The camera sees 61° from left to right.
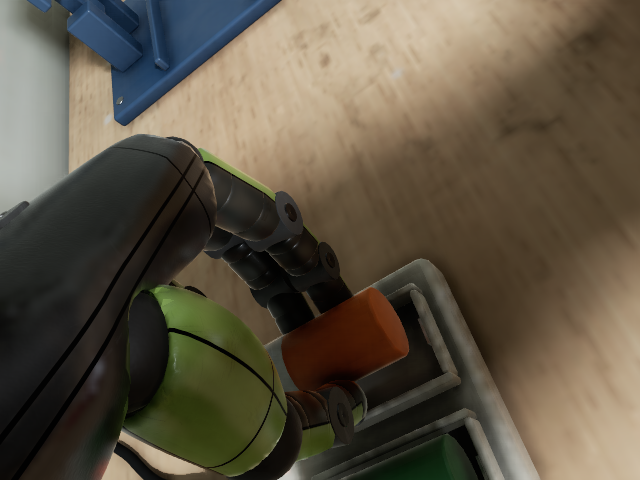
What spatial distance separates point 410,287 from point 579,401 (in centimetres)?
7.0

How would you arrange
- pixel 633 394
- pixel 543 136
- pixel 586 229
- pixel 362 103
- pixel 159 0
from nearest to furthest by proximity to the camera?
1. pixel 633 394
2. pixel 586 229
3. pixel 543 136
4. pixel 362 103
5. pixel 159 0

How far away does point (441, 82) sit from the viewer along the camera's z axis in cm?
27.9

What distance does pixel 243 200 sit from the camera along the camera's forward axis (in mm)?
156

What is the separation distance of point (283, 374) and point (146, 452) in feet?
0.48

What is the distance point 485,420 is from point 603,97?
14.4 centimetres

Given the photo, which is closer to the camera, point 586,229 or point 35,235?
point 35,235

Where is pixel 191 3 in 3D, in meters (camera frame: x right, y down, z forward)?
(-0.101, -0.187, 0.430)

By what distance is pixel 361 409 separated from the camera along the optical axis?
17.7 cm

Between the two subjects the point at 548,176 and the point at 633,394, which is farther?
the point at 548,176

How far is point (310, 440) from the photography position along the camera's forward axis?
138 mm

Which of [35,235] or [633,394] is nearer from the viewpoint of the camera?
[35,235]

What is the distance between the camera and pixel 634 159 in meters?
0.21

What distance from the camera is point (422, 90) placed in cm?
28.4

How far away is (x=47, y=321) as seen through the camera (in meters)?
0.08

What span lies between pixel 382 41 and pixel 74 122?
0.31 m

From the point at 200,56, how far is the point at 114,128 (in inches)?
3.94

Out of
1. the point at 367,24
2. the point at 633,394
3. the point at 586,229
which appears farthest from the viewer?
the point at 367,24

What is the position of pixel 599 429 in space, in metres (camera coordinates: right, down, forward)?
(0.094, 0.064, 0.184)

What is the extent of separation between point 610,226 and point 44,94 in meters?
0.47

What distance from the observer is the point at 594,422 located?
0.608ft

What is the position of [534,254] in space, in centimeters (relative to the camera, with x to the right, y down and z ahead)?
(8.6, 0.6, 21.9)

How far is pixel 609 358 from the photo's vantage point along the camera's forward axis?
0.624ft
